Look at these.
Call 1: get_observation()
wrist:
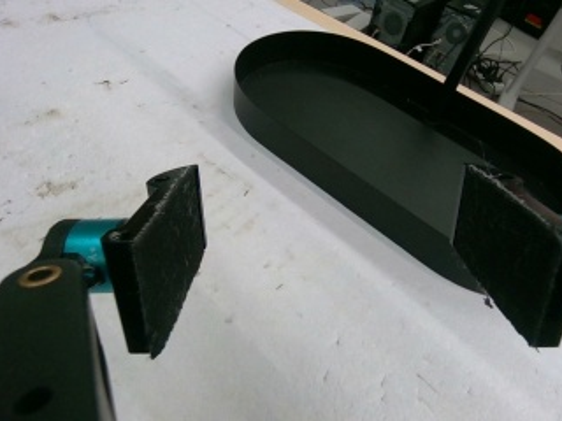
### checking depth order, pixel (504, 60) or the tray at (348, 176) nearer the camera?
The tray at (348, 176), by the look of it.

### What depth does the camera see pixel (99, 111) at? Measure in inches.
Its depth is about 11.2 inches.

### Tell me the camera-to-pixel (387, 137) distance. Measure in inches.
I'd say 12.2 inches.

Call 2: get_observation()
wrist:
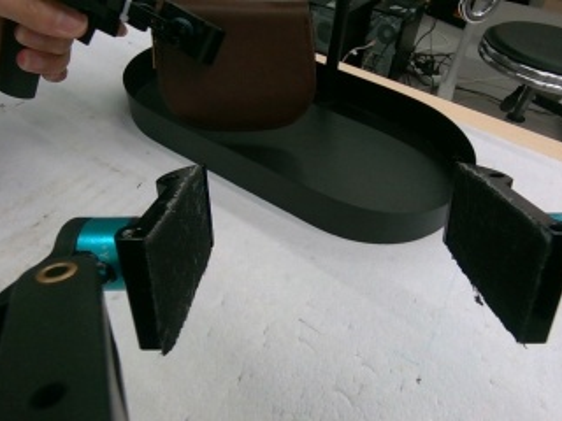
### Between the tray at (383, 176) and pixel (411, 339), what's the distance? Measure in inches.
Just about 5.2 inches.

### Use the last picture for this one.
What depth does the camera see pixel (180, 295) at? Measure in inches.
Approximately 3.6 inches.

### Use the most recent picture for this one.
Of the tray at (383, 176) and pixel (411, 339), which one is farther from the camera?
The tray at (383, 176) is farther.

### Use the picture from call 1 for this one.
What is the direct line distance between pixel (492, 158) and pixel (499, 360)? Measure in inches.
approx 6.9 inches

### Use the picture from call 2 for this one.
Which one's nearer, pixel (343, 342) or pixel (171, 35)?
Pixel (343, 342) is closest.

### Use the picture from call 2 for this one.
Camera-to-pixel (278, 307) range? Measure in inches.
About 8.2 inches.

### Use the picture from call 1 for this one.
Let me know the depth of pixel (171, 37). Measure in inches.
It's about 14.5 inches away.

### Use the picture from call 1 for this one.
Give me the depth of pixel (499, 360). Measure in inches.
7.8 inches or so.

